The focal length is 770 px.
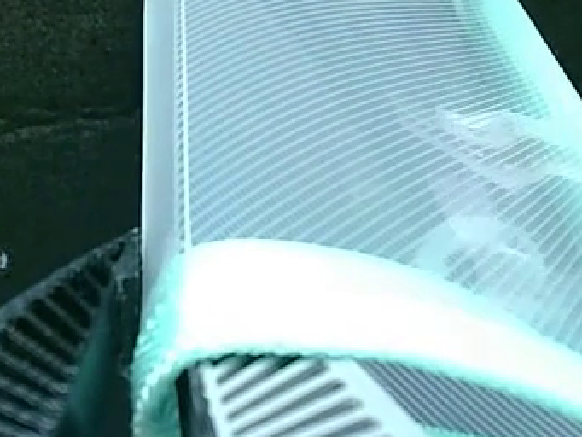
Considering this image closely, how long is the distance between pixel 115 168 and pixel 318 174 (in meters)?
0.146

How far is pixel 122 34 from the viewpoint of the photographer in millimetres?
294

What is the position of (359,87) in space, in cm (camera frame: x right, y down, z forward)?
(1.7, -3.3, 19.5)

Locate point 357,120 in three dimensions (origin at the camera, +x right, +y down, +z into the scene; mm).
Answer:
(16, -24, 189)

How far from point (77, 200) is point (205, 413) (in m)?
0.216

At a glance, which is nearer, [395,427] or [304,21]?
[395,427]

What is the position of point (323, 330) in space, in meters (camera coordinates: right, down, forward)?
(0.004, 0.014, 0.103)

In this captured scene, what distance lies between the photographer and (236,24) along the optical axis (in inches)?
7.15

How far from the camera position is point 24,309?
0.352 feet

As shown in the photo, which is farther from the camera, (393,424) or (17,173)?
(17,173)

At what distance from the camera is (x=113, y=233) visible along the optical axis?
300 millimetres

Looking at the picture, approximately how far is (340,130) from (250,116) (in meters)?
0.024

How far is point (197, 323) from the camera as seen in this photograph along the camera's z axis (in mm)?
104

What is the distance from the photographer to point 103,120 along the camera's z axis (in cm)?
29.5

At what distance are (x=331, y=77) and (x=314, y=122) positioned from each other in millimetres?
17

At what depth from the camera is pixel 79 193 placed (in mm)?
296

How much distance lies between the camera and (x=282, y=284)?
0.353ft

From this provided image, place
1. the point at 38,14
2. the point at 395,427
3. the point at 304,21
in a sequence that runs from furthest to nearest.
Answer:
1. the point at 38,14
2. the point at 304,21
3. the point at 395,427

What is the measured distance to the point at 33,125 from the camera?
0.291m

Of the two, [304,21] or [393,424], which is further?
[304,21]

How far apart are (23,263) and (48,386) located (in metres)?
0.210

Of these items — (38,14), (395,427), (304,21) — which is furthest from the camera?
(38,14)

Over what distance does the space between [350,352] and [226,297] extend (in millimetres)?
18
